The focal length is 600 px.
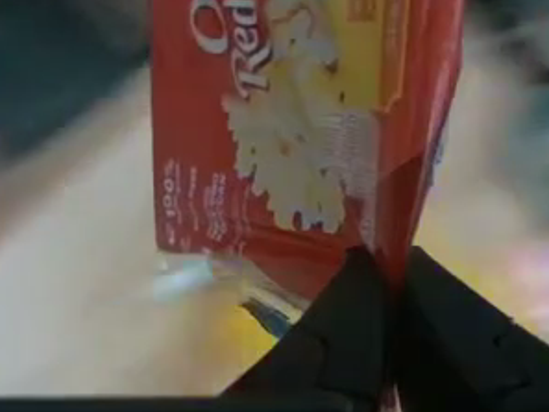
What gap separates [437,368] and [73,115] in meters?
0.312

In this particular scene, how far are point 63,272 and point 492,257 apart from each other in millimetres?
351

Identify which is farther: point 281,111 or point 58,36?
point 58,36

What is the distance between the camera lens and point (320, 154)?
0.105 metres

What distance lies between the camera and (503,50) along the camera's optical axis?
2.150 ft

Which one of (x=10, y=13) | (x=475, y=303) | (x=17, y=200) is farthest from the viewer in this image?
(x=10, y=13)

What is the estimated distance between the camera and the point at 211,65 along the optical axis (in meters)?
0.118

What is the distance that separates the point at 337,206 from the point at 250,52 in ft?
0.108

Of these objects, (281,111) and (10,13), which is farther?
(10,13)

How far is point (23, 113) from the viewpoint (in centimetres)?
32.8

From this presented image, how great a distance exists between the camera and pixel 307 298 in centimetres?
11.5

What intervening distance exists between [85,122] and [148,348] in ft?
0.429

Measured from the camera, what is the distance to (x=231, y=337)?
1.133 ft

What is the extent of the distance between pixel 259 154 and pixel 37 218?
0.755 feet

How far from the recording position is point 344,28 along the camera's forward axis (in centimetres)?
9.4

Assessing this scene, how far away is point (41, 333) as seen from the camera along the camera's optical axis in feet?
0.969

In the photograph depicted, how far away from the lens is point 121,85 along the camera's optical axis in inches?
14.61

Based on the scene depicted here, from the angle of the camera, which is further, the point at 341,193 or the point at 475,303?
the point at 341,193

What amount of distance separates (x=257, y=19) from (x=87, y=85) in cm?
27.0

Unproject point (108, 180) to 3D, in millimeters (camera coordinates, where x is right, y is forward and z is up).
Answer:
(-91, 343, 15)

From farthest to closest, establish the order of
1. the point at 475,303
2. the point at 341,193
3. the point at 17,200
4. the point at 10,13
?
the point at 10,13
the point at 17,200
the point at 341,193
the point at 475,303

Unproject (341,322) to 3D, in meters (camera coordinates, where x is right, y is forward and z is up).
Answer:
(0.008, 0.075, -0.014)

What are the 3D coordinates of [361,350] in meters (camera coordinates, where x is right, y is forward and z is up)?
(0.010, 0.068, -0.016)
